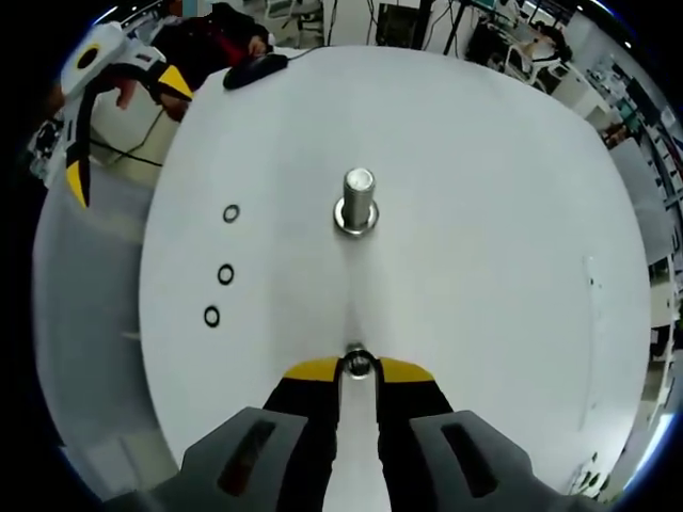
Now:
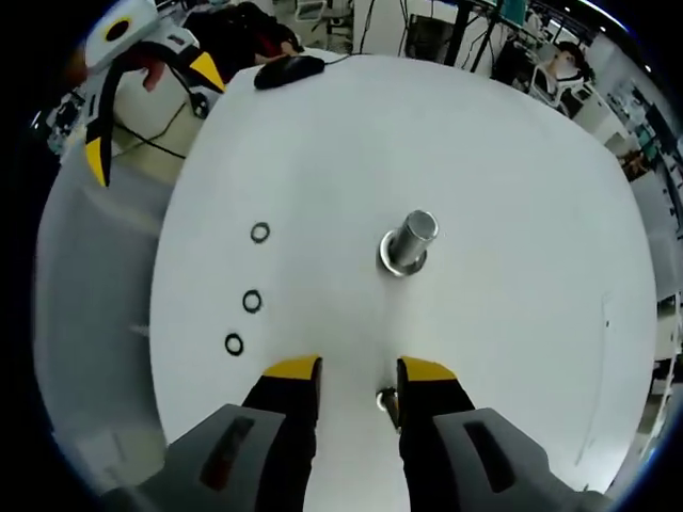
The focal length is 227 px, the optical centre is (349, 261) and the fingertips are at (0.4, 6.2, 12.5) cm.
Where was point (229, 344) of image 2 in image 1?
[208, 317]
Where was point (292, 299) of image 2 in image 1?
[260, 268]
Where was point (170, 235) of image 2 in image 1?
[154, 230]
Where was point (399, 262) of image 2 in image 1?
[353, 223]
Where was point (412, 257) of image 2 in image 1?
[361, 214]
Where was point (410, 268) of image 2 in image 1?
[363, 226]
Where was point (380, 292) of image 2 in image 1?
[339, 254]
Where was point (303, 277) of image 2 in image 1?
[269, 248]
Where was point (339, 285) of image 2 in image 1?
[301, 251]
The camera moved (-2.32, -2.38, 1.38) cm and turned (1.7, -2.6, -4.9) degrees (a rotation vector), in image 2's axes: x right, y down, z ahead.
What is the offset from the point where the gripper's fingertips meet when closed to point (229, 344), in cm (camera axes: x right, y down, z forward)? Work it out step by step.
In image 1: (208, 317)
Lens distortion: too large to triangulate
Depth by eye ≈ 16.0 cm
Right of the camera ≈ -9.9 cm
Down from the camera ≈ 6.9 cm
Offset = (right, down, depth) − fingertips = (-9.9, 6.9, 16.0) − (0.4, 6.2, 12.5) = (-10.3, 0.7, 3.5) cm
If I closed now, would that point be between the fingertips? no
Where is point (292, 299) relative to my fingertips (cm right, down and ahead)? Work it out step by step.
In image 1: (260, 268)
Lens distortion: small
With the camera's turn undone = (260, 268) rotated by (-1.7, 2.6, 4.9) degrees = (271, 267)
Disparity in y = 267 − 299 = -32 px
Pixels from centre = 267 − 261 = 6 px
Depth = (focal length × move down − pixels from centre × move ahead) ÷ disparity = (227 × (-2.38) − 6 × 1.38) ÷ (-32) = (-540.26 − 8.28) ÷ (-32) = -548.54 ÷ (-32) = 17.1 cm
Right of the camera = (x − centre x) × depth ÷ focal length = (292 − 349) × 17.1 ÷ 227 = -4.3 cm
Down from the camera = (y − centre y) × depth ÷ focal length = (299 − 261) × 17.1 ÷ 227 = 2.9 cm
Offset = (right, down, depth) − fingertips = (-4.3, 2.9, 17.1) − (0.4, 6.2, 12.5) = (-4.7, -3.3, 4.6) cm
If I closed now, would that point be between the fingertips? no
